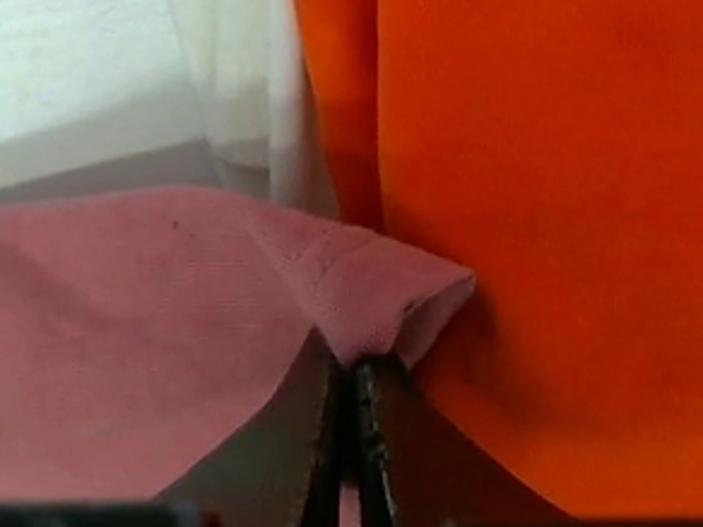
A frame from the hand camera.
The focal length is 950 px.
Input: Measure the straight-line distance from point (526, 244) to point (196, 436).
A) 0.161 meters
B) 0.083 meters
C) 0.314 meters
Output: B) 0.083 meters
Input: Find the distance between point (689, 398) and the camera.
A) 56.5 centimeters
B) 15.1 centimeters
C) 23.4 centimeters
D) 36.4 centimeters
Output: B) 15.1 centimeters
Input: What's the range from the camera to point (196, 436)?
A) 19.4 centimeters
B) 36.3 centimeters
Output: A) 19.4 centimeters
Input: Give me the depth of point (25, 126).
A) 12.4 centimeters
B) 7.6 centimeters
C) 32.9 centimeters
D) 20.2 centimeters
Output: D) 20.2 centimeters
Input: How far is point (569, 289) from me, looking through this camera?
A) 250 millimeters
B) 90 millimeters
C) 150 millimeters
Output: C) 150 millimeters
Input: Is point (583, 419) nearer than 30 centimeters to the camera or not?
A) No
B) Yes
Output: B) Yes
